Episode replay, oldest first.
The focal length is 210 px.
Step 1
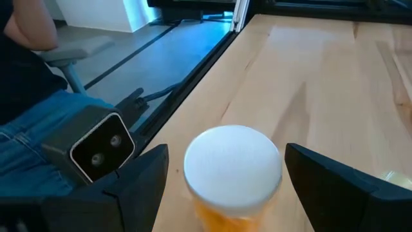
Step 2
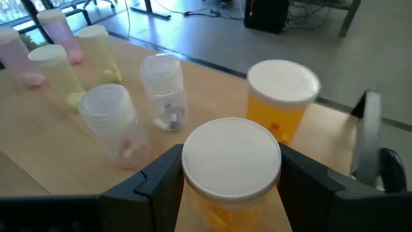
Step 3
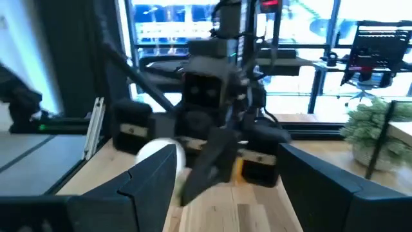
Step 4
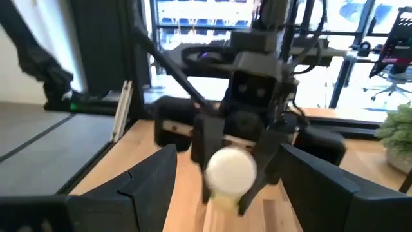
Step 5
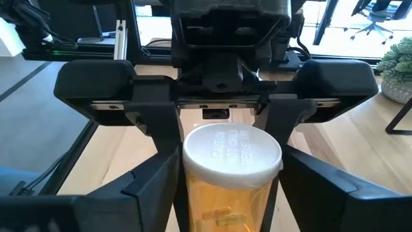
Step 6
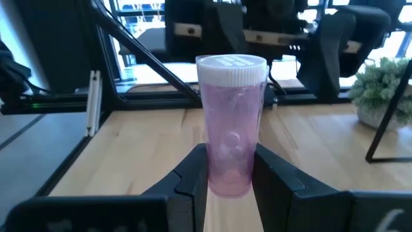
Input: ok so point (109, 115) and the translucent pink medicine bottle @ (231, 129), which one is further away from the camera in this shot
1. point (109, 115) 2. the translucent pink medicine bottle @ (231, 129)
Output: 1
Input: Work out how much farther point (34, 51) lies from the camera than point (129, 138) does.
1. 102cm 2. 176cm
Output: 2
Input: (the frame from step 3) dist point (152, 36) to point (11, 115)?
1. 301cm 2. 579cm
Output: 1
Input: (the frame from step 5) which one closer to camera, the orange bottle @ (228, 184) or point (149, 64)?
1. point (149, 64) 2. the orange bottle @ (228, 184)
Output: 2
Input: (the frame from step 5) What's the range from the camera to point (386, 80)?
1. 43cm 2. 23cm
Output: 1
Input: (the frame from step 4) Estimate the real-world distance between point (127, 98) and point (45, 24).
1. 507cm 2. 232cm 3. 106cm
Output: 2
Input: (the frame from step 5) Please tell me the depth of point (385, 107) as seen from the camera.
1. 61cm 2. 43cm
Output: 2
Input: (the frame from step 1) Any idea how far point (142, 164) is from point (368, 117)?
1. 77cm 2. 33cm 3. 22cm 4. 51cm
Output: 3
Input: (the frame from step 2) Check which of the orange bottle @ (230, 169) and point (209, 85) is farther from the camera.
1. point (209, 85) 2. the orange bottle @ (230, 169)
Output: 1
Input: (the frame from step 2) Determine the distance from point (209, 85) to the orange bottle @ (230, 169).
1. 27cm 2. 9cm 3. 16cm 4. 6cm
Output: 3
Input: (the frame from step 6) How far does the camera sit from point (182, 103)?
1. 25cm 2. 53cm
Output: 2
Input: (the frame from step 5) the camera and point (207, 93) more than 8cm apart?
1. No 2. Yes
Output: 2
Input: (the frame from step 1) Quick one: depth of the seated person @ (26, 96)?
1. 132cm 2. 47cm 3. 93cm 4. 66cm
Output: 2
